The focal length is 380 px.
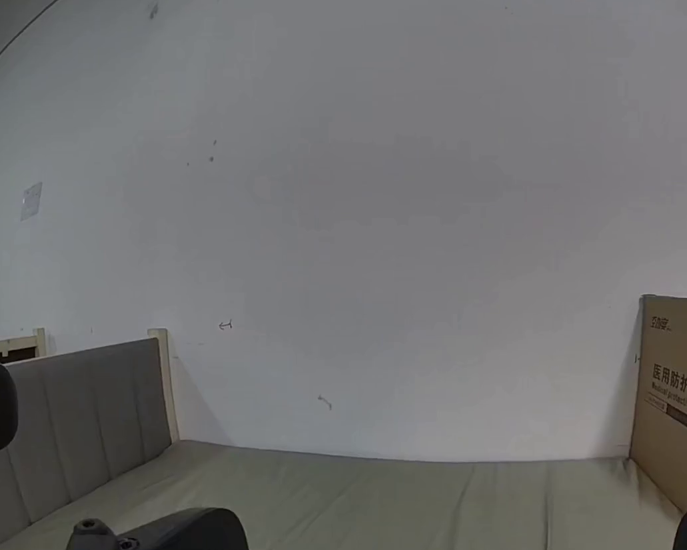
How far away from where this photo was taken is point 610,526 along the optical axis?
1.641ft

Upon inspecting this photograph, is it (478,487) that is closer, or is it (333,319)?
(478,487)

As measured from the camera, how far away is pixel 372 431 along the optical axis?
1.031 meters

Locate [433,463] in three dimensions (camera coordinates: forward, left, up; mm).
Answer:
(941, -231, -523)

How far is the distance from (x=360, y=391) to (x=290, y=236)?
1.620 ft

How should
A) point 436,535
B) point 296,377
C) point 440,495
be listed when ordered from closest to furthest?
point 436,535 → point 440,495 → point 296,377

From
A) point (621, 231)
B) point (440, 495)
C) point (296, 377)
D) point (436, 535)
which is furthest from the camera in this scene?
point (296, 377)

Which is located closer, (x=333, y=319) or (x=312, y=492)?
(x=312, y=492)

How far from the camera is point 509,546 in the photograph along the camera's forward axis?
521 millimetres

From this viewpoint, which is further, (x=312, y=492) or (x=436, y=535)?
(x=312, y=492)

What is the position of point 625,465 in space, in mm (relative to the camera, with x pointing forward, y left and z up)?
(743, -759, -521)

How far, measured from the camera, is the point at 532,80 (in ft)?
3.111

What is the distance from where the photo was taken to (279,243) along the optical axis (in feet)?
3.749

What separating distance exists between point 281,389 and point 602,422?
0.968 m

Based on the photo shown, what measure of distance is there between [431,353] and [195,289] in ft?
2.593

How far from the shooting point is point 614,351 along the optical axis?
33.00 inches

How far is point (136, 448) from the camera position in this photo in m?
1.012

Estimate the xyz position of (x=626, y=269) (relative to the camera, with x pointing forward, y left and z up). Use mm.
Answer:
(842, -766, 43)

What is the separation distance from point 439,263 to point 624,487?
0.773 meters

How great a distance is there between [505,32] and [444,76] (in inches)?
10.26

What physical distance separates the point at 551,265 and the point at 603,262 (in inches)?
6.11

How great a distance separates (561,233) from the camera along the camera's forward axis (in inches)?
35.61

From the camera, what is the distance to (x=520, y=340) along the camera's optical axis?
922 mm
